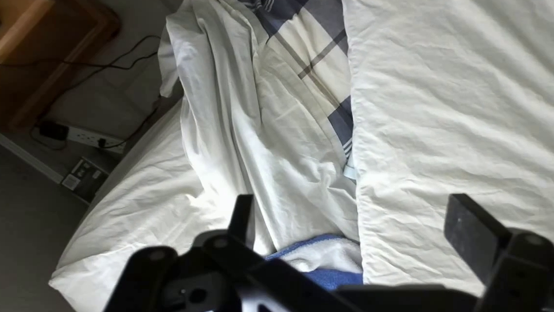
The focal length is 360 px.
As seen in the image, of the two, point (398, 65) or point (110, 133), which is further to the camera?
point (110, 133)

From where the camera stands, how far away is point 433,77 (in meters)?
0.48

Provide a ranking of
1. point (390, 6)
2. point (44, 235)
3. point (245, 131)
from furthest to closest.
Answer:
point (44, 235), point (245, 131), point (390, 6)

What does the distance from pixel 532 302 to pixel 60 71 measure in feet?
3.91

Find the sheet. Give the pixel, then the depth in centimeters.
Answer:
(243, 106), 54.5 centimeters

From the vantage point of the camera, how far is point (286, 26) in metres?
0.57

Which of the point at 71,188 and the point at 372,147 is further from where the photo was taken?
the point at 71,188

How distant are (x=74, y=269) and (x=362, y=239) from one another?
18.83 inches

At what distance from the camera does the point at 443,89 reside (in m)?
0.49

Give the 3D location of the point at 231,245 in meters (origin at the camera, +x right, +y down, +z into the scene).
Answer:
(-0.015, 0.029, 0.115)

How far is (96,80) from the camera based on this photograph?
1110mm

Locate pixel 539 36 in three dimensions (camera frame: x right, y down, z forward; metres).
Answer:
(0.354, -0.161, 0.478)

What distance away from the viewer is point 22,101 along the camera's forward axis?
3.368 feet

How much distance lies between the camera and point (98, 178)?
3.505 ft

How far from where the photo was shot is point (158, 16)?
1096mm

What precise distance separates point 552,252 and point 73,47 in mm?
1139

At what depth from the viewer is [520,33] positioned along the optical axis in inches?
18.66

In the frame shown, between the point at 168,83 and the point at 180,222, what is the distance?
288mm
